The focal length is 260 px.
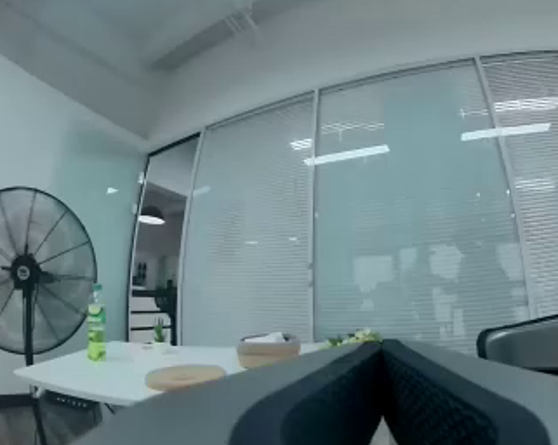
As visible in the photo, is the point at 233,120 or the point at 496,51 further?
the point at 233,120

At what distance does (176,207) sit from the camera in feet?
7.829

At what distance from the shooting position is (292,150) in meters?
1.723

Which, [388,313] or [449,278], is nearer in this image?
[449,278]

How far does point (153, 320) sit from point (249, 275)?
1.461 meters

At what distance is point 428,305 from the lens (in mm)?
1045

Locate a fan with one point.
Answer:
(21, 275)

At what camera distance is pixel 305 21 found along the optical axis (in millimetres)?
2029

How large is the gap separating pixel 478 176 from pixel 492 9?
1.372 m

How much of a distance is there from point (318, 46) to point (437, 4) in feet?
3.200

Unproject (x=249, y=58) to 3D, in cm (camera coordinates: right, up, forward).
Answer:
(-35.9, 148.1, 228.3)

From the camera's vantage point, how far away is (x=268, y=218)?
5.594ft

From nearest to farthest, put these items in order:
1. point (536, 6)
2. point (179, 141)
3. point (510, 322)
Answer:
1. point (510, 322)
2. point (536, 6)
3. point (179, 141)

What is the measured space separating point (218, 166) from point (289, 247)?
3.166 feet

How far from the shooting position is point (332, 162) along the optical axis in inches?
59.82

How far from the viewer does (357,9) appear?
1.739 m

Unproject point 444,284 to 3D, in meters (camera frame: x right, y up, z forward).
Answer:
(0.732, -0.301, 1.019)

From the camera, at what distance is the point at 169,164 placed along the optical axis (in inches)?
103.95
